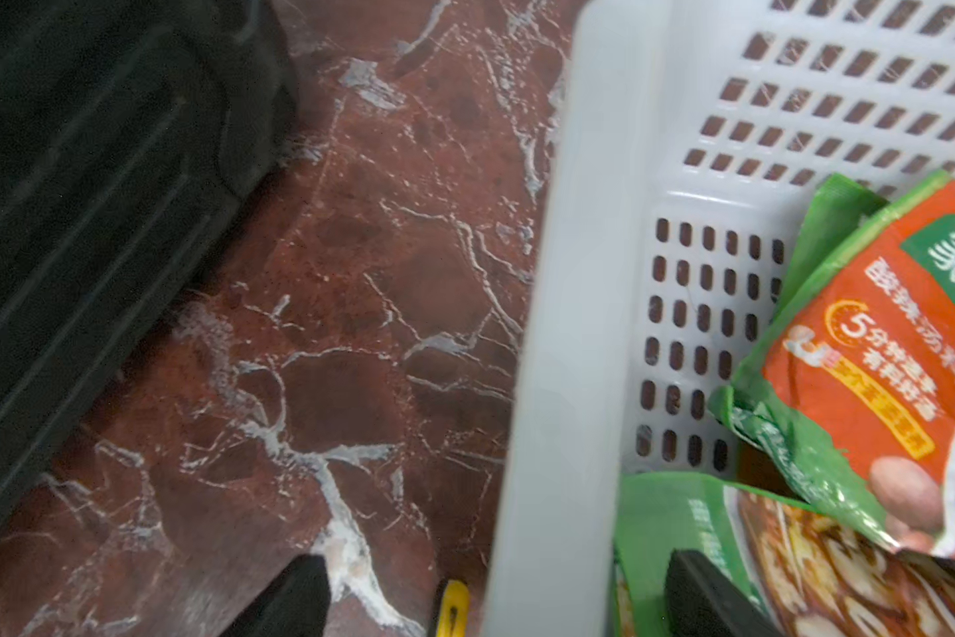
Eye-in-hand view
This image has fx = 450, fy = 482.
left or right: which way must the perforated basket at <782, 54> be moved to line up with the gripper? Left
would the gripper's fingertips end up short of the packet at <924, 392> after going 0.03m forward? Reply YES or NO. YES
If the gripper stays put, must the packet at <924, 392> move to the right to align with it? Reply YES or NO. NO
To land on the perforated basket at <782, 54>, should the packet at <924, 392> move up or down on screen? Up
